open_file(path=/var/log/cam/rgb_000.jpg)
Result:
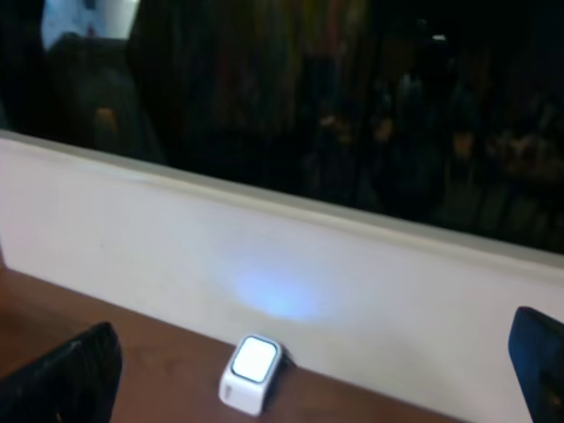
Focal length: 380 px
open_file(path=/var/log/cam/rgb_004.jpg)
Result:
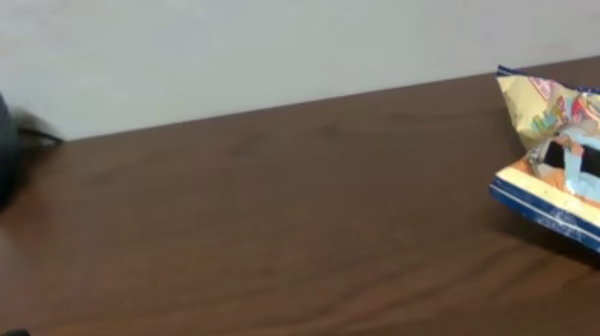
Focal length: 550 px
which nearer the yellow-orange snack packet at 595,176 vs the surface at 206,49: The yellow-orange snack packet at 595,176.
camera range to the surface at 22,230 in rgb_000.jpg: 999 mm.
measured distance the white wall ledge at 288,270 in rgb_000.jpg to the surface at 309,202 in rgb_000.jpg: 141 mm.
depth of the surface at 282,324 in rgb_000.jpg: 812 mm.
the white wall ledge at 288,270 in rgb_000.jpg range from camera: 753 mm.
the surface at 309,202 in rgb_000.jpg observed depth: 735 mm.
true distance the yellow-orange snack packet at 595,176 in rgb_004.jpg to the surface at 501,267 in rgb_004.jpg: 81 mm.
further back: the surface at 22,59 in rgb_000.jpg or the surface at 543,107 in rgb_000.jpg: The surface at 22,59 in rgb_000.jpg.
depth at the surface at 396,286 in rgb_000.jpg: 680 mm.
